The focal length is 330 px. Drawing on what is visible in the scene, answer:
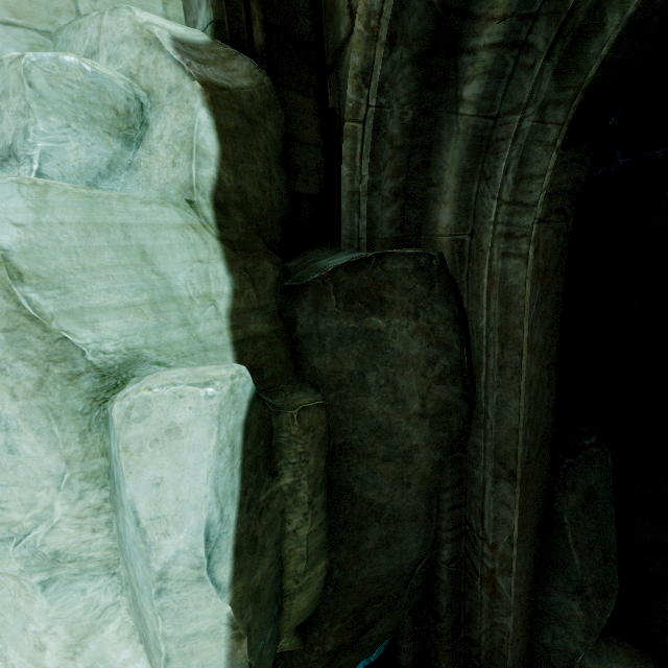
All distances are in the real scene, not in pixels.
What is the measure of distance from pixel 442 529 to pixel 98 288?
2.77m

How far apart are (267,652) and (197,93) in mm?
3033

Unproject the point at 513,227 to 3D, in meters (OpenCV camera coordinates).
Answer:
(1.05, -0.62, 1.95)

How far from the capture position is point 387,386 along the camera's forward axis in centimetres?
213

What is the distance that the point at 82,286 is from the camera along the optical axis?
1368 mm

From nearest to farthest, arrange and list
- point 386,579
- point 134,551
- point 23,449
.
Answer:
point 134,551, point 23,449, point 386,579

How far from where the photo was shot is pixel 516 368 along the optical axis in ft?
7.02

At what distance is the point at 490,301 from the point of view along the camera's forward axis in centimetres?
209

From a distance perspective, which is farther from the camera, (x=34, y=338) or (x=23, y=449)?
(x=23, y=449)

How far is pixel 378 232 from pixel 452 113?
2.53 feet

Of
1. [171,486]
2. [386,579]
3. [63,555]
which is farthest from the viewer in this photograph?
[386,579]

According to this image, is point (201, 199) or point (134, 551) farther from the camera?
point (201, 199)

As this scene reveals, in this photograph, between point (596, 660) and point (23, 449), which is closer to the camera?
point (23, 449)

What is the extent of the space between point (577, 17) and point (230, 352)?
7.22ft

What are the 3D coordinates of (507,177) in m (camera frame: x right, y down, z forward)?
(0.97, -0.87, 1.86)

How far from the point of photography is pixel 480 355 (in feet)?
7.23

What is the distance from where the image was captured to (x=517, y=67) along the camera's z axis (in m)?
1.68

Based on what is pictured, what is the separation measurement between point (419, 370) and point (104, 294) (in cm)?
172

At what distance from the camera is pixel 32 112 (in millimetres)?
1463

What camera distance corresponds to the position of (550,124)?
67.0 inches

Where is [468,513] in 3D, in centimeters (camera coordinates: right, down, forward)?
(103, 138, 258)

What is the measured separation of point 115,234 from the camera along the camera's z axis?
1456mm

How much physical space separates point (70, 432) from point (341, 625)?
2.48 metres
